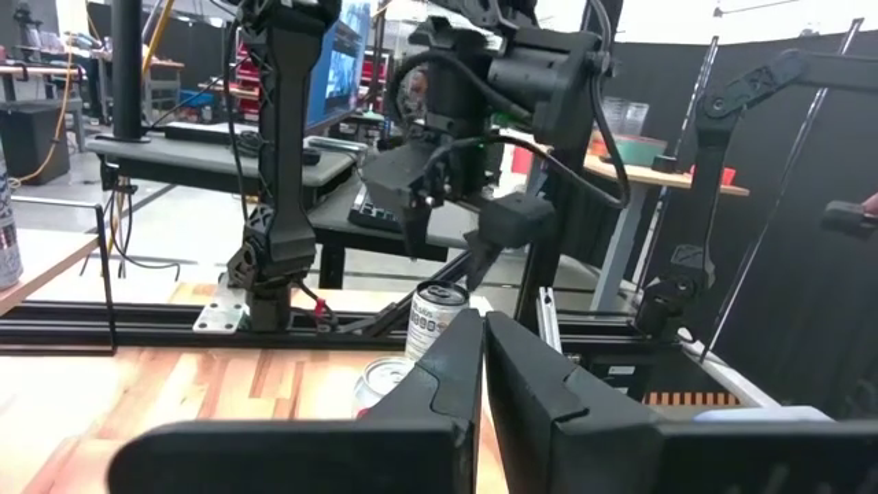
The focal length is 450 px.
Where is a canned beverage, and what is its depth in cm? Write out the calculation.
Position in the image: (388, 369)
Endpoints: (354, 403), (400, 357)
Size in the image = √((400 − 354)² + (403 − 357)²) = 65 px
True size ≈ 5.5 cm
Depth = focal length × true size / size in the image = 450 × 5.5 / 65 = 38.1 cm
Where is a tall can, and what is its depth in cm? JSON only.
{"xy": [10, 255], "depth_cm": 33.3}
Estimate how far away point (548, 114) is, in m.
0.303
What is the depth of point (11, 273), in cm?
33.6
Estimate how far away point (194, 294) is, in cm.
64.7
